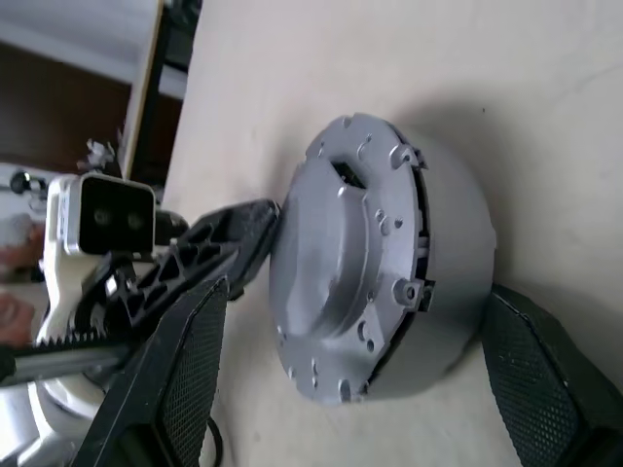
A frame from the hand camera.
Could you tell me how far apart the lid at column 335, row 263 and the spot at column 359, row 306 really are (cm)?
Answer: about 1.2 centimetres
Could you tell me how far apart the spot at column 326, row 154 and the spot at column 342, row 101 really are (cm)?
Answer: about 6.9 centimetres
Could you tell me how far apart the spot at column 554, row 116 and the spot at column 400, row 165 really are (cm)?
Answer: about 4.1 centimetres
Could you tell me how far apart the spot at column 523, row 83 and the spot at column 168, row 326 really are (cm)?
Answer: about 10.6 centimetres
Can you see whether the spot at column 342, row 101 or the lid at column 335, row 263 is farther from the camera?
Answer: the spot at column 342, row 101
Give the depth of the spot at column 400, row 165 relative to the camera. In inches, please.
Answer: about 3.5 inches
